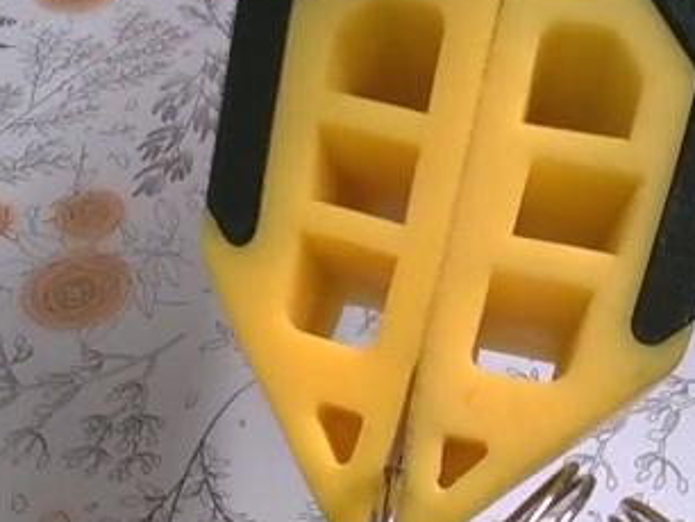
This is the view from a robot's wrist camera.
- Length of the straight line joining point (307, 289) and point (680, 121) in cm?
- 4.3 cm
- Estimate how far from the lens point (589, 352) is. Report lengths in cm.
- 8.7 cm
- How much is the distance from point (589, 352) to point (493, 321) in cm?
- 1.5 cm
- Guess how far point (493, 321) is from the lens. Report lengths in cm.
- 10.0 cm
